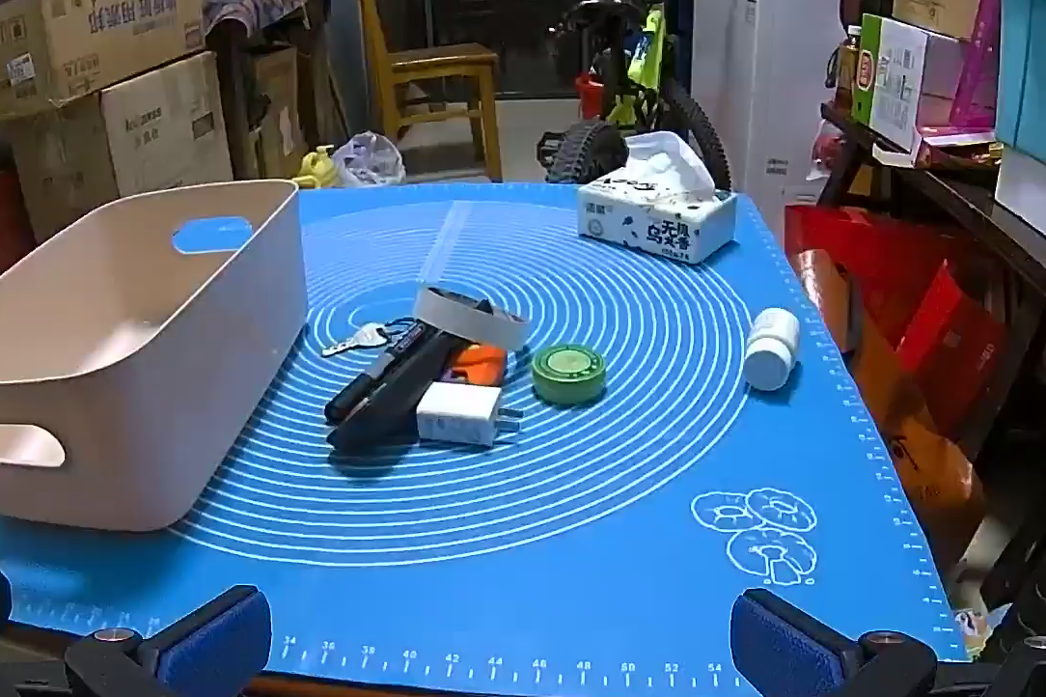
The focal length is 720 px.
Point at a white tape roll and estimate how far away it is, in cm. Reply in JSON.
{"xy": [473, 317], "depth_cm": 47.8}
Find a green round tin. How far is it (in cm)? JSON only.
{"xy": [569, 372], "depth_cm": 47.0}
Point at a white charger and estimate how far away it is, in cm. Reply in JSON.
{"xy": [462, 416], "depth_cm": 43.0}
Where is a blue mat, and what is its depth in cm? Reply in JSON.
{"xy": [593, 505], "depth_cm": 39.6}
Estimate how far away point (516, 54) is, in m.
3.14
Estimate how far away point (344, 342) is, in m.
0.55
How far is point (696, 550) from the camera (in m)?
0.36
